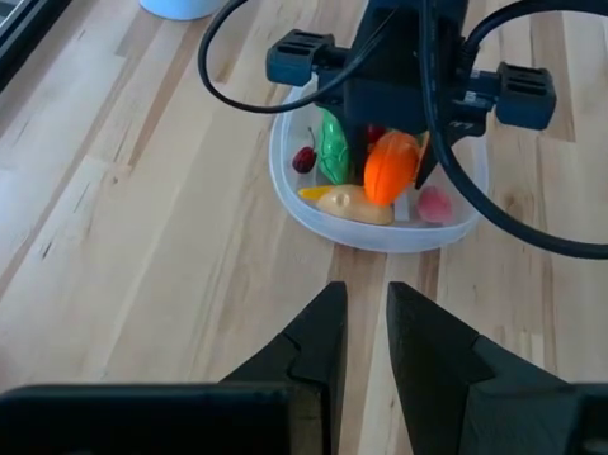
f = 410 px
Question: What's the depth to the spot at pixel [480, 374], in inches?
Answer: 2.3in.

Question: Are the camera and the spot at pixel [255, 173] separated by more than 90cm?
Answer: No.

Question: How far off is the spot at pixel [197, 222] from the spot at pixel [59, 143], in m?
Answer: 0.140m.

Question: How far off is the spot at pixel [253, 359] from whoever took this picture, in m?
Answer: 0.066m.

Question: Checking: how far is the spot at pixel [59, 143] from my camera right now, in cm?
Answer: 36.1cm.

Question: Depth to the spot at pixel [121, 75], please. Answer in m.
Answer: 0.399m.

